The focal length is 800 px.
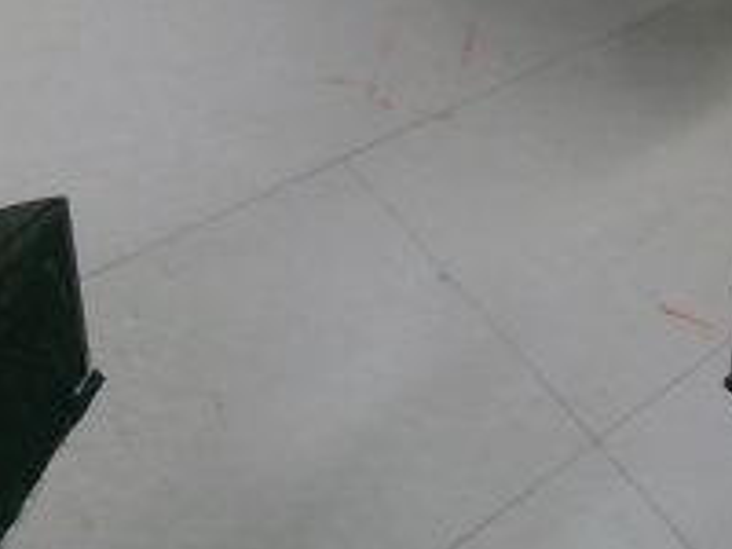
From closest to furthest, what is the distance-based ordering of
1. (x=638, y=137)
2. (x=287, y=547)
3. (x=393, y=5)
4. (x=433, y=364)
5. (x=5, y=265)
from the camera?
(x=5, y=265) < (x=287, y=547) < (x=433, y=364) < (x=638, y=137) < (x=393, y=5)

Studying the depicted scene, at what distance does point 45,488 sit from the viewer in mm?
146

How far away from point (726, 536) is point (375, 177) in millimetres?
113

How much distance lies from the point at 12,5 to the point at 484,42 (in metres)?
0.14

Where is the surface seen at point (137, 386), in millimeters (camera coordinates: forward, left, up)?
(161, 47, -23)

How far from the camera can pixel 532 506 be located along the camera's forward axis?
15.5 centimetres

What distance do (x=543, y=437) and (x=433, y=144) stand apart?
8.4 centimetres

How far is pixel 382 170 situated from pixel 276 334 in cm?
5.6

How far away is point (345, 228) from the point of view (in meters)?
0.19

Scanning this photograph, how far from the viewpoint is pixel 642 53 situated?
0.24m

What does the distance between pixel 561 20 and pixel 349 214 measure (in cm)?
10.3

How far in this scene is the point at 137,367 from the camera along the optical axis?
16.3 centimetres

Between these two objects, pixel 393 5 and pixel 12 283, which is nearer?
pixel 12 283

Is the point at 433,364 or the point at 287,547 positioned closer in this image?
the point at 287,547

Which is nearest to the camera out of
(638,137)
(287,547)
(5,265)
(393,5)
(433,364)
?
(5,265)

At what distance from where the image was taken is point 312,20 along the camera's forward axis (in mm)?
235

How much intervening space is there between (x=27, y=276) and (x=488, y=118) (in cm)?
15.7

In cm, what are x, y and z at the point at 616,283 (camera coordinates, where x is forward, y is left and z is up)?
(19.0, -6.0, -0.2)

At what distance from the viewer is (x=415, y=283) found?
184 mm

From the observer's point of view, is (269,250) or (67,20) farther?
(67,20)

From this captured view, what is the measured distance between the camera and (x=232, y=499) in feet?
0.49

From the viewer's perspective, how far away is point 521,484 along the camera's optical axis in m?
0.16

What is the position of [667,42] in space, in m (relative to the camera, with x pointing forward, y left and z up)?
(0.245, -0.092, 0.070)
